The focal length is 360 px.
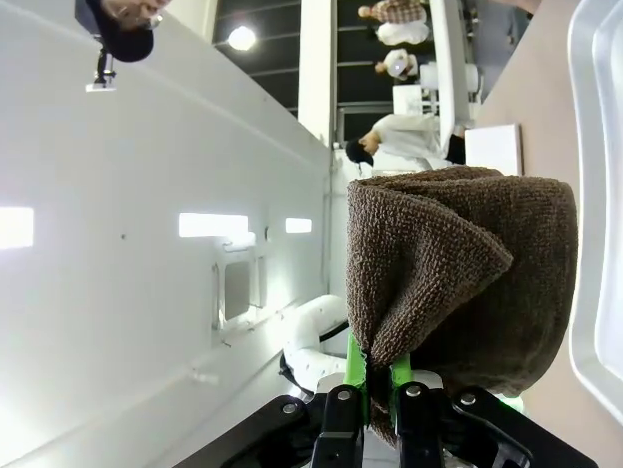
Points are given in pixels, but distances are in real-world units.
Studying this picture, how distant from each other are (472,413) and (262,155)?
154.97 inches

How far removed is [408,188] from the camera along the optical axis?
0.12m

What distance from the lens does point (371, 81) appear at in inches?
234.33

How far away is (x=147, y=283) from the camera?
2.21 m

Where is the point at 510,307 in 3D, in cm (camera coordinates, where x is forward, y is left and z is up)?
(12.1, -7.5, -2.7)

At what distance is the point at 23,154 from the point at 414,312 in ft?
6.22

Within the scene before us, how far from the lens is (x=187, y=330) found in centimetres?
259.9

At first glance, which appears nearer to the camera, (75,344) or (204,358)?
(75,344)

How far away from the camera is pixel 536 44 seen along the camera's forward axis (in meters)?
0.41

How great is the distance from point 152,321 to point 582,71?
2.49 m

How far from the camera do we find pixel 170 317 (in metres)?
2.42

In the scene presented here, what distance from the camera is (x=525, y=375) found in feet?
0.41

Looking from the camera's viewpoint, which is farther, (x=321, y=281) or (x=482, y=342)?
(x=321, y=281)

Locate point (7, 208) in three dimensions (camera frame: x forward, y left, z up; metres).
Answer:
(1.250, 1.386, 0.129)

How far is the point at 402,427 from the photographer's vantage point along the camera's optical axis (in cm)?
8.2

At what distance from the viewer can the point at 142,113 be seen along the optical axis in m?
2.13

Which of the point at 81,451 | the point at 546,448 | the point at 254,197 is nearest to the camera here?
the point at 546,448

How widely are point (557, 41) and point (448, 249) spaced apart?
43.6 centimetres

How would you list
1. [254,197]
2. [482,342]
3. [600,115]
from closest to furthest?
1. [482,342]
2. [600,115]
3. [254,197]

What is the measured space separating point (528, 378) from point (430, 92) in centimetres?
535.6

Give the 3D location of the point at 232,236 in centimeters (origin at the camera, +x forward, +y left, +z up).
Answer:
(329.1, 72.3, -2.1)

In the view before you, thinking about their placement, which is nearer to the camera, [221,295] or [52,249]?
[52,249]

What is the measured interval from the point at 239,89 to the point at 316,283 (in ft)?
10.74
